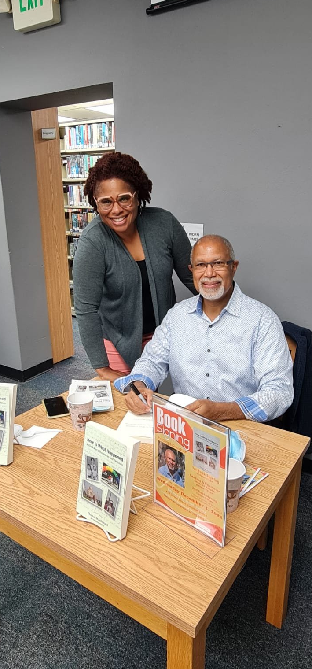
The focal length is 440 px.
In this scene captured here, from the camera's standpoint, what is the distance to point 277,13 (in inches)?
78.0

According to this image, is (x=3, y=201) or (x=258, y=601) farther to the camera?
(x=3, y=201)

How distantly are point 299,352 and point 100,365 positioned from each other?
3.07 feet

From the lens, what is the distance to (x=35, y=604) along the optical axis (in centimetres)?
171

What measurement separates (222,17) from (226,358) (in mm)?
1715

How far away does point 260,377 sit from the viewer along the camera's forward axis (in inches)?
62.0

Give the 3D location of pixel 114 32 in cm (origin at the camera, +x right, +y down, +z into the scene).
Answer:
(-24, -173, 250)

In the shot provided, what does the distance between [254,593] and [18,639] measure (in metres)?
0.90

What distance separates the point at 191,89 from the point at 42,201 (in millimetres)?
1901

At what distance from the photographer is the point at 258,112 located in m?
2.14

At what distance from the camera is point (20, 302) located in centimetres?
373

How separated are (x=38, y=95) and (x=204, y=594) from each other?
10.3 feet

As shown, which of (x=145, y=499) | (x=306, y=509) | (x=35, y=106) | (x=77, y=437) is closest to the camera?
(x=145, y=499)

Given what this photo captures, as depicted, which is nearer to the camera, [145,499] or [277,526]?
[145,499]

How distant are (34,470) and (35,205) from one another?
298 cm

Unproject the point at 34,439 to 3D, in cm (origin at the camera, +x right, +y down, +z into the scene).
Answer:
(-39, 33, 139)

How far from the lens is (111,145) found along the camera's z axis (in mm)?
5093

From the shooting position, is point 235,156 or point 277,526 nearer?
point 277,526

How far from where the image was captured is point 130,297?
6.35ft

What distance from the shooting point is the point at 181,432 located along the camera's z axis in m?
0.96

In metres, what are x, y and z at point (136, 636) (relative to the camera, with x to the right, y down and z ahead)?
(-0.07, 1.07, 1.56)

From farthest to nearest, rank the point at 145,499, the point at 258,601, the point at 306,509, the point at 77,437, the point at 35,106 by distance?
the point at 35,106 > the point at 306,509 > the point at 258,601 > the point at 77,437 > the point at 145,499

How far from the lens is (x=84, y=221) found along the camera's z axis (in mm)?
5720
